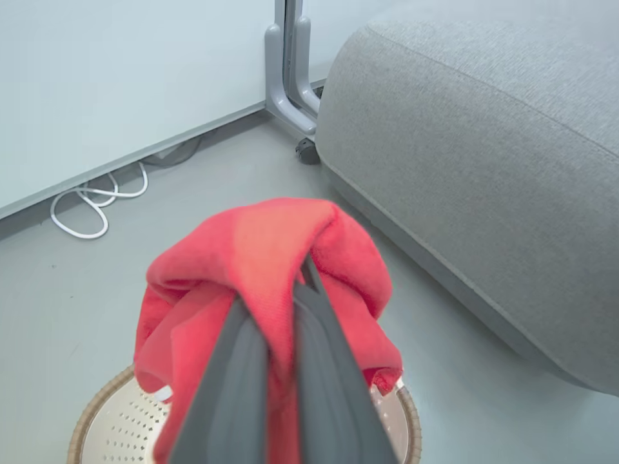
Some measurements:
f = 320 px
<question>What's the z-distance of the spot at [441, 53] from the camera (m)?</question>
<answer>About 0.358 m.</answer>
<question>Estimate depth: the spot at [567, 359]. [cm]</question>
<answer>It's 36.2 cm away.</answer>
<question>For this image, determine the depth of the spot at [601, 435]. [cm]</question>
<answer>That's 43.7 cm.</answer>
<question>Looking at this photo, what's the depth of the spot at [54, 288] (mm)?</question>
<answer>Roughly 494 mm from the viewpoint.</answer>
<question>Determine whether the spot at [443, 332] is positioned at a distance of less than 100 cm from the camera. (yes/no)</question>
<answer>yes</answer>
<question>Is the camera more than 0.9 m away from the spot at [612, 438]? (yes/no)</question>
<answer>no</answer>
